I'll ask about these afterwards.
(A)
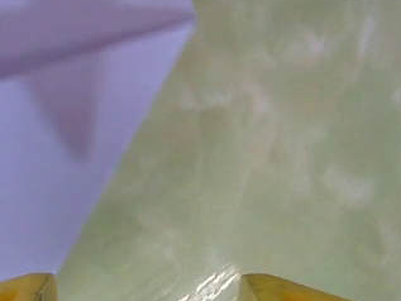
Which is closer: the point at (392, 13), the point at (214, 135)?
The point at (214, 135) is closest.
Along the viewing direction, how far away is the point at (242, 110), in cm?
It's roughly 18.4cm from the lens.
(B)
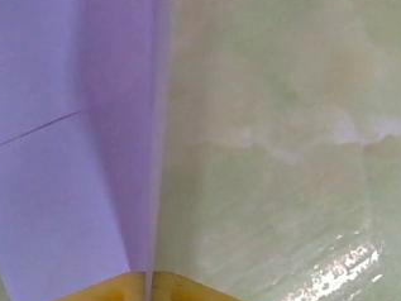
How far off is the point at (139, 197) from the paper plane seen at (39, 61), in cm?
My estimate is 3.7cm.
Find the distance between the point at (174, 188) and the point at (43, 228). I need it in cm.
I'd say 3.0cm.
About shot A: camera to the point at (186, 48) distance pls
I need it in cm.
Estimated at 17.5cm.
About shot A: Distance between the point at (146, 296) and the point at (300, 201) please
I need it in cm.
Roughly 6.9cm.
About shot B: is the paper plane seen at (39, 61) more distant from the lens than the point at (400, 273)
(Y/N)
N
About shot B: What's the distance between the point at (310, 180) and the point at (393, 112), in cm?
About 2.8cm, straight-line.
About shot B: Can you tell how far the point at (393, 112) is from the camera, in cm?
It's roughly 12.7cm from the lens.
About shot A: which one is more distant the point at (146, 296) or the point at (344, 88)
The point at (344, 88) sits farther back.
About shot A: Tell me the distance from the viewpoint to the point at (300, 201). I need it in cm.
Its depth is about 19.2cm.
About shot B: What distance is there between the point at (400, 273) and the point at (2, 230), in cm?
Close to 9.2cm.
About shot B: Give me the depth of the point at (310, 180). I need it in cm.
About 12.0cm from the camera.
